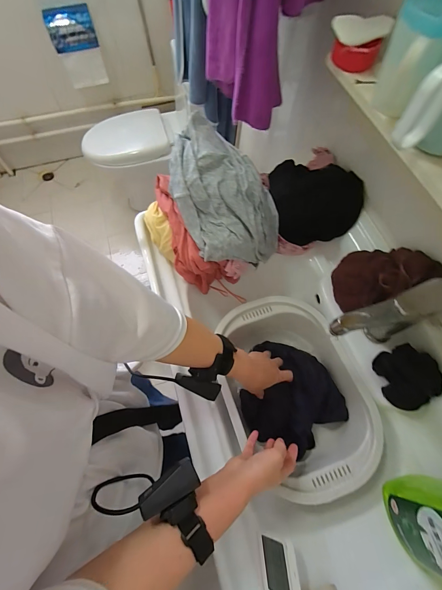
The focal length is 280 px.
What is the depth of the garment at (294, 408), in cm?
57.2
